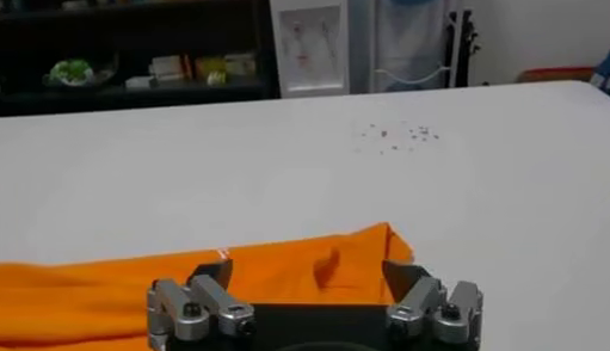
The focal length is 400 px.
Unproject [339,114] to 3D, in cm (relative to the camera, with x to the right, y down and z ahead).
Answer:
(5.4, -9.7, 62.7)

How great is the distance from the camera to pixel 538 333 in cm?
28.5

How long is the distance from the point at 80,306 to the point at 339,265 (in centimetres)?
22.9

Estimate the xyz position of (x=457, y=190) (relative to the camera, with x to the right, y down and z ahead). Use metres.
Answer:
(0.165, 0.016, 0.434)

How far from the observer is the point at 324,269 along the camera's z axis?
13.60 inches

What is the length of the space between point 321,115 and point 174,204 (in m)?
0.280

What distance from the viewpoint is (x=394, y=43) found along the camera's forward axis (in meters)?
1.901

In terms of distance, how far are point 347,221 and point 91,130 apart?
0.498 meters

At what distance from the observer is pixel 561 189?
421 millimetres

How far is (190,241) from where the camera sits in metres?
0.399

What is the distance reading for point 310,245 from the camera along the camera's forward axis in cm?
37.5

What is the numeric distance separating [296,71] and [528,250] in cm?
140.7

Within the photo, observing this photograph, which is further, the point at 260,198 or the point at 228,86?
the point at 228,86

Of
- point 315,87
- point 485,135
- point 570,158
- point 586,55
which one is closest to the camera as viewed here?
point 570,158

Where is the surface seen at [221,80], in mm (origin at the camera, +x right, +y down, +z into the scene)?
(-386, -435, 1802)

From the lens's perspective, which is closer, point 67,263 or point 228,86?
point 67,263

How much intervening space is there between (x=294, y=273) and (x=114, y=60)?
203.4 cm

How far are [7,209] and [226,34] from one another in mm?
1618

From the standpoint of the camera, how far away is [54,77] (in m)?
1.846

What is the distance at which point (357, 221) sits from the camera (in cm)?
40.5

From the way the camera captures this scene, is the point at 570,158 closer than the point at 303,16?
Yes

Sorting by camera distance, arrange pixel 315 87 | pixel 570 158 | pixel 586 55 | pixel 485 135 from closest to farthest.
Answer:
1. pixel 570 158
2. pixel 485 135
3. pixel 315 87
4. pixel 586 55

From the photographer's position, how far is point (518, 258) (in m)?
0.346
